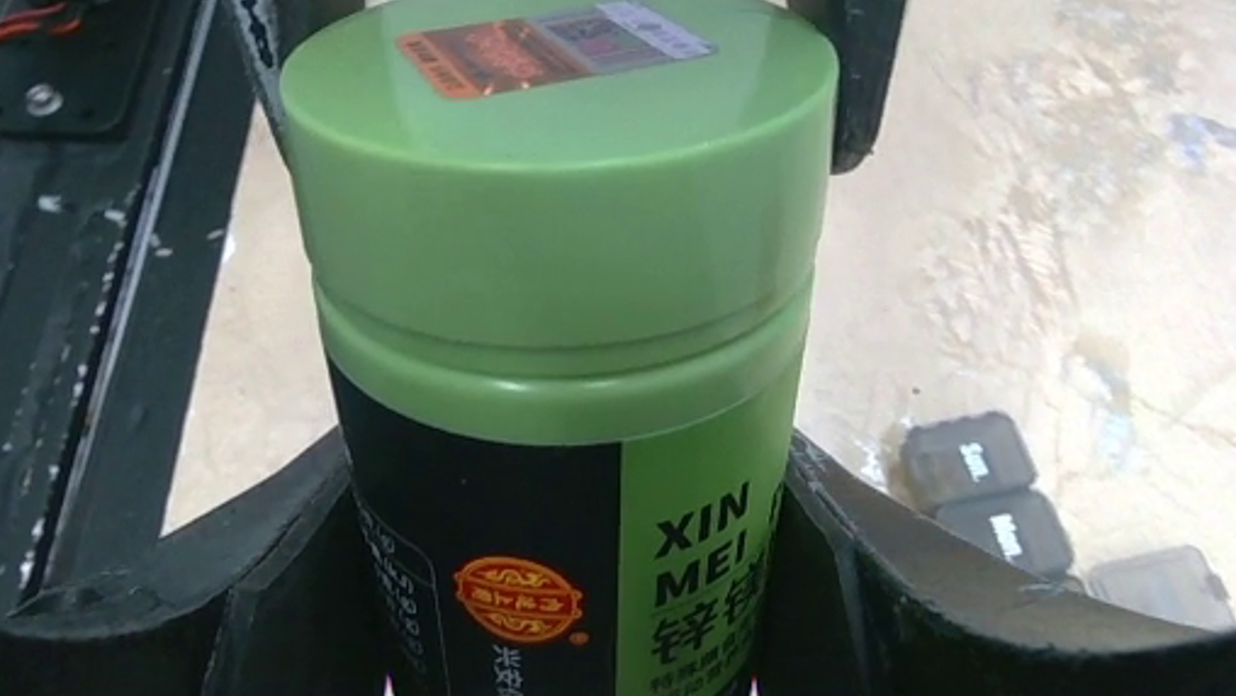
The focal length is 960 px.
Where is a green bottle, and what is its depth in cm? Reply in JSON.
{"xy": [558, 176], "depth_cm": 6.7}
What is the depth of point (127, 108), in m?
0.417
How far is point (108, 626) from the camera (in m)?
0.060
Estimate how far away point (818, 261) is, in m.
0.388
